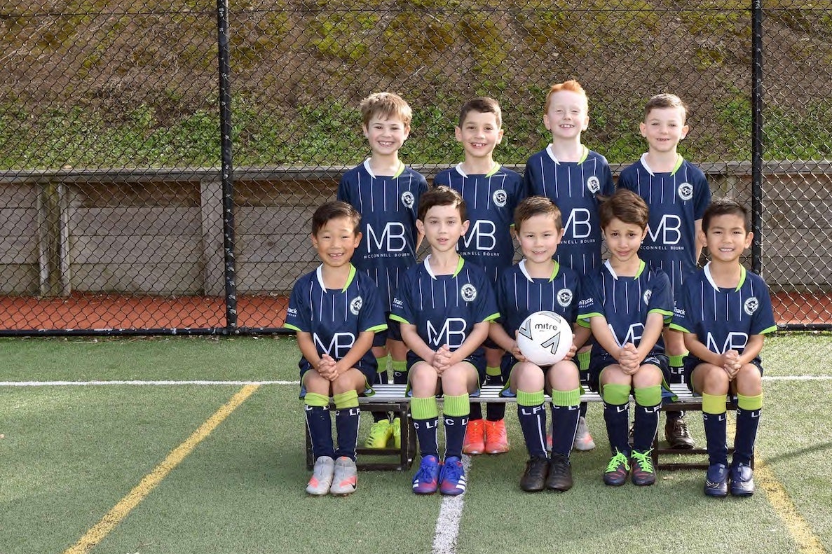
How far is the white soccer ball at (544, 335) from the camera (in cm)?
381.2
